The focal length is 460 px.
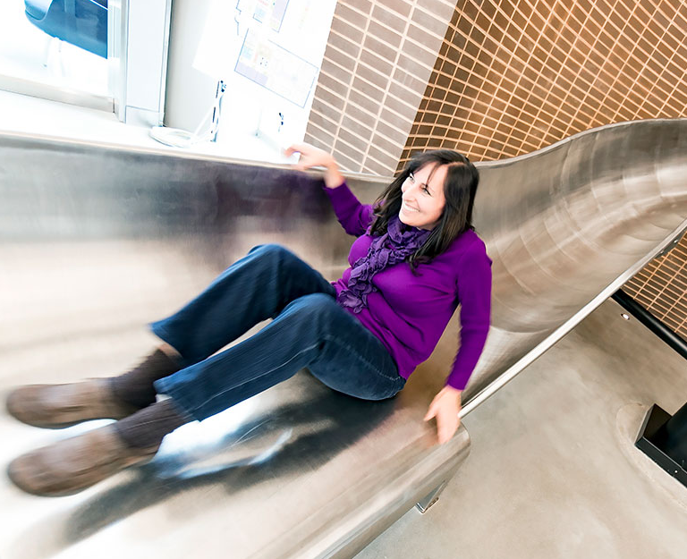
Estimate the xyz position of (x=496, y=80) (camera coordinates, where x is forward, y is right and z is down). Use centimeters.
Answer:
(266, 88, -115)

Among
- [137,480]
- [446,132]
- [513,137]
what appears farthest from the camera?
[513,137]

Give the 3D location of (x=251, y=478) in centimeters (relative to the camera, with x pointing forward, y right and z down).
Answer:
(106, -21, 45)

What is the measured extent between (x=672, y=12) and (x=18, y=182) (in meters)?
4.20

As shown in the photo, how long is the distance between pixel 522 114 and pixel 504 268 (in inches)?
50.2

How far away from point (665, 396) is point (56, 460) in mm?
2890

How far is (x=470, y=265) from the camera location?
1.22 meters

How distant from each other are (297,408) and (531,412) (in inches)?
52.2

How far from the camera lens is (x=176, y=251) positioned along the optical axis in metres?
1.55

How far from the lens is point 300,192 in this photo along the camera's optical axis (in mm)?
1756

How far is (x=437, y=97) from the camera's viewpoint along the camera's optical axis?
233 centimetres

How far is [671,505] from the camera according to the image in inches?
74.1

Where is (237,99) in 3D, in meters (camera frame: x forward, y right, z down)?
(3.84, -0.89, -1.51)

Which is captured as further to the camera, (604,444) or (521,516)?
(604,444)

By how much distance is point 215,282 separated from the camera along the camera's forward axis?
45.9 inches

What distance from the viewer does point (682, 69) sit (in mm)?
3476

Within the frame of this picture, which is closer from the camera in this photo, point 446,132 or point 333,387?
point 333,387

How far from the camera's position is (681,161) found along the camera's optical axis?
11.3ft

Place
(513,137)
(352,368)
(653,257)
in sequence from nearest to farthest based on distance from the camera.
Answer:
1. (352,368)
2. (653,257)
3. (513,137)

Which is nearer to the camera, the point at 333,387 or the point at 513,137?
the point at 333,387

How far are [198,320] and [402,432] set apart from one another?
643 mm

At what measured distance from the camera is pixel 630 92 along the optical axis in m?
3.55

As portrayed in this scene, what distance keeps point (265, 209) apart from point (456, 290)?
80cm
